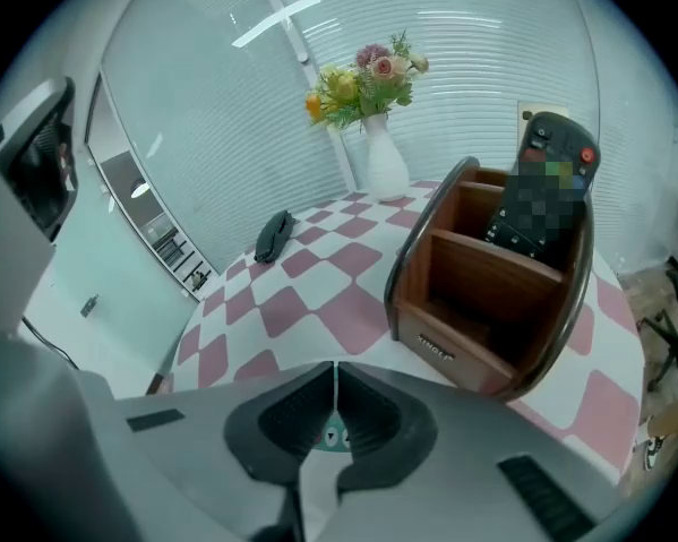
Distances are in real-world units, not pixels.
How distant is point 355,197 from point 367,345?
46.6 centimeters
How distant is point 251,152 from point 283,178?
16.4 centimeters
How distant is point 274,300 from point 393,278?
20.2 centimeters
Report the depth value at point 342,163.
51.8 centimeters
